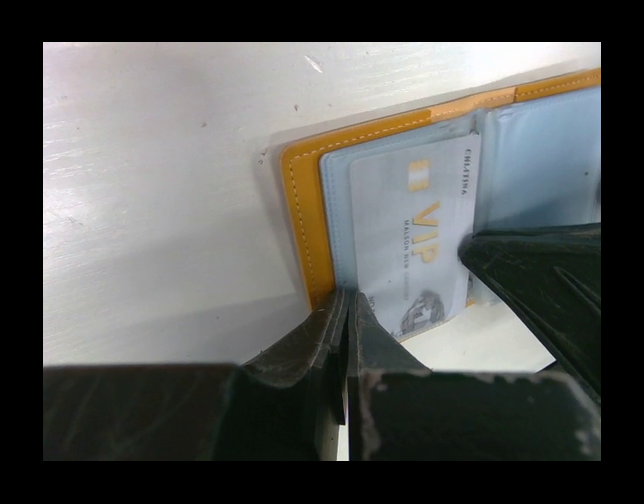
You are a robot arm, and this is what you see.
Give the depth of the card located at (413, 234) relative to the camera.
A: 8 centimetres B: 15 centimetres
B
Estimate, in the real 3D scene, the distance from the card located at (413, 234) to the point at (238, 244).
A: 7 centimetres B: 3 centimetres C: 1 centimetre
A
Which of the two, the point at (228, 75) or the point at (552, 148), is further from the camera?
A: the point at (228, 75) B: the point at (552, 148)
B
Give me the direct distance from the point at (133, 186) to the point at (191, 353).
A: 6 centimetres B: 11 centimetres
A
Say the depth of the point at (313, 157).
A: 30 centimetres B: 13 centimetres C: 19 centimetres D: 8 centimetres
B
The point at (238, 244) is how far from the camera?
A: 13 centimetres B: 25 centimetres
A
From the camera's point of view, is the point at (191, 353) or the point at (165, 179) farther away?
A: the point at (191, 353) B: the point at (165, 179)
A
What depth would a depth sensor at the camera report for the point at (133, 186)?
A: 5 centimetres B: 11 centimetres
B
